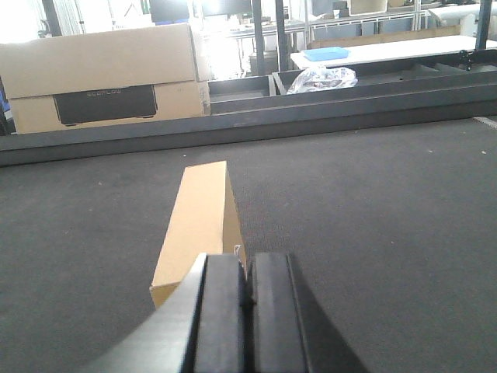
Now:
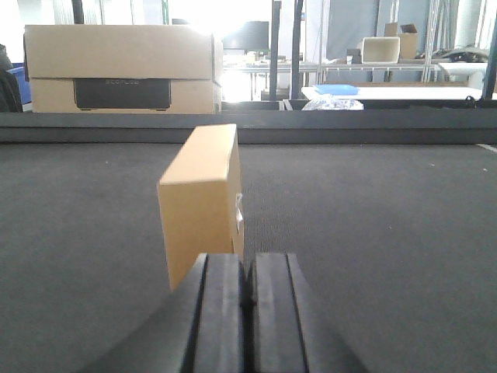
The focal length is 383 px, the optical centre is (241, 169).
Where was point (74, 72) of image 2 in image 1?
[53, 89]
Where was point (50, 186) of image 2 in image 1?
[46, 222]
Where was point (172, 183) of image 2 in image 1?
[166, 284]
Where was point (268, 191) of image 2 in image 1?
[266, 205]
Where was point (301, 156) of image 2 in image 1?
[296, 153]
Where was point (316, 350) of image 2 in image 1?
on the gripper
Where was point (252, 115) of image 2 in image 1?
[242, 113]
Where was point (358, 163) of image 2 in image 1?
[354, 157]
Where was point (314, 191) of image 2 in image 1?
[313, 200]
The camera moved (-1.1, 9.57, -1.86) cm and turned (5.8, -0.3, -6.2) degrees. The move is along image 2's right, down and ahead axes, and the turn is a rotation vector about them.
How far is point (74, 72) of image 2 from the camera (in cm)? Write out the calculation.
Match in image 1: (53, 89)
Lens distortion: small
Without the rotation = (53, 89) rotated by (-5.8, 0.3, 6.2) degrees = (66, 110)
Disparity in y = 110 - 72 = 38 px
Pixels from centre = 110 - 169 = -59 px
Depth = (focal length * move down - pixels from centre * move ahead) / disparity = (383 * 9.57 - (-59) * (-1.86)) / 38 = (3665.31 - 109.74) / 38 = 3555.57 / 38 = 93.6 cm
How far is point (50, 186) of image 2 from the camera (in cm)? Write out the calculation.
Match in image 1: (46, 222)
Lens distortion: small
Without the rotation = (46, 222) rotated by (-5.8, 0.3, 6.2) degrees = (39, 240)
Disparity in y = 240 - 186 = 54 px
Pixels from centre = 240 - 169 = 71 px
Depth = (focal length * move down - pixels from centre * move ahead) / disparity = (383 * 9.57 - 71 * (-1.86)) / 54 = (3665.31 - (-132.06)) / 54 = 3797.37 / 54 = 70.3 cm
